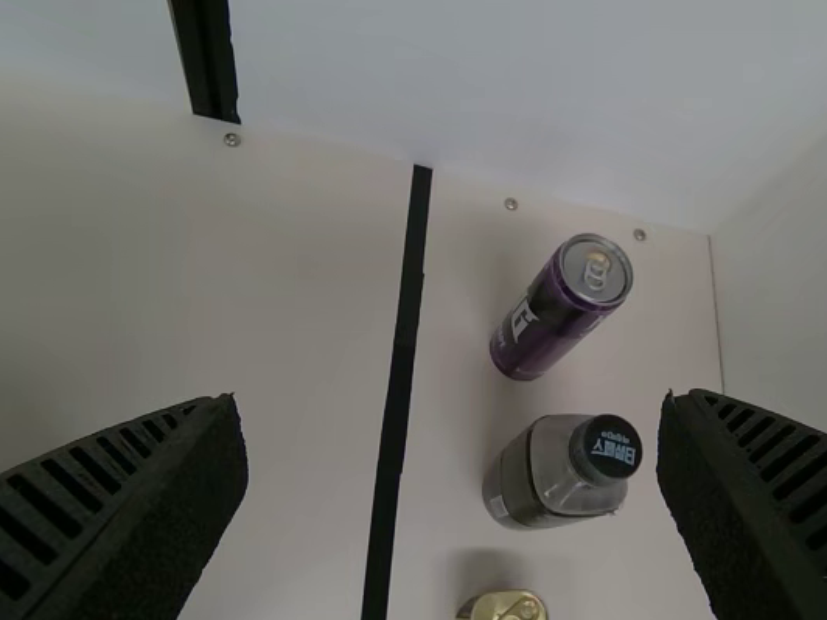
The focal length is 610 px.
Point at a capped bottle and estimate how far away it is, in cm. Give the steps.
Location: (560, 473)
Edges: (561, 415), (561, 524)
Span in pixels = 524 - 415 = 109 px
Actual span: about 7.0 cm
Depth = focal length * actual span / span in pixels = 610 * 7.0 / 109 = 39.2 cm
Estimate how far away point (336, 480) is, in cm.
45.6
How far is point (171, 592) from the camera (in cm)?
8.1
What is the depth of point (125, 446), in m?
0.09
